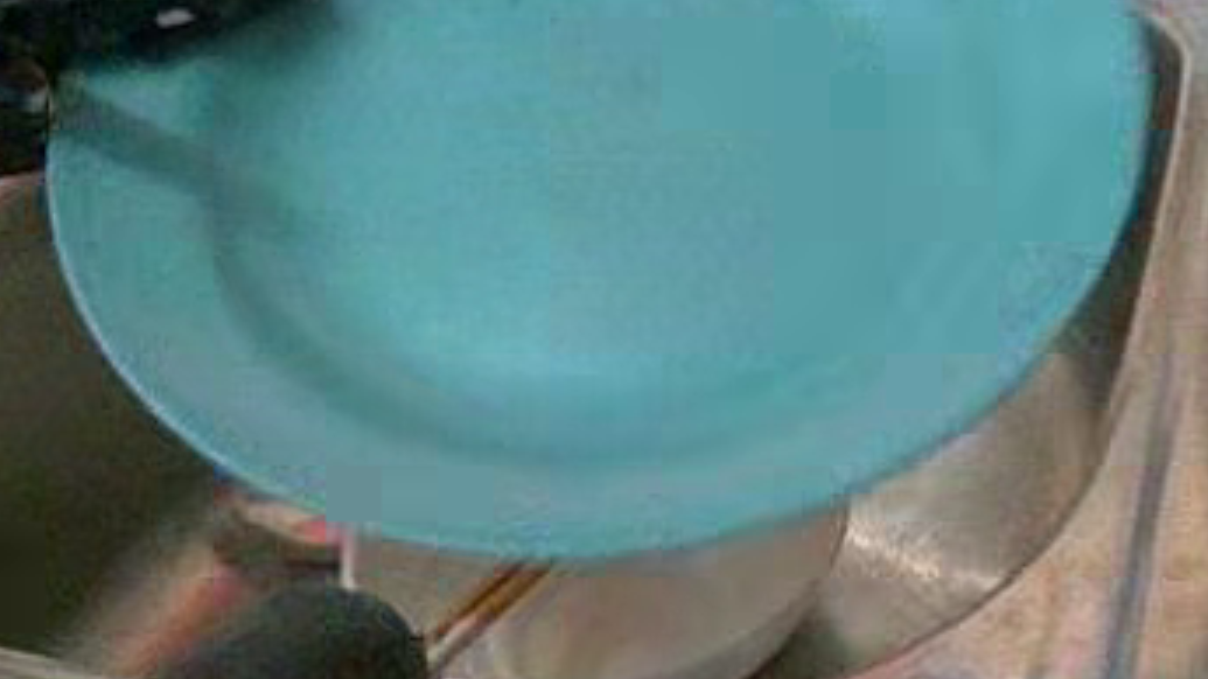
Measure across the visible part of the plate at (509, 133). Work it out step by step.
True span: about 22.4 cm
Endpoints: (54, 133), (1146, 133)
Apparent span = 1146 - 54 = 1092 px
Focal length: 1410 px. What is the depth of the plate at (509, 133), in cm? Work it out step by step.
Distance = focal length * true span / apparent span = 1410 * 22.4 / 1092 = 28.9 cm
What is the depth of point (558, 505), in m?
0.24
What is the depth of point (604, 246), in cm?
29.2
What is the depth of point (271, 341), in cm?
27.7
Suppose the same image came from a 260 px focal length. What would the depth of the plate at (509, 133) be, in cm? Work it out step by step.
Distance = focal length * true span / apparent span = 260 * 22.4 / 1092 = 5.3 cm
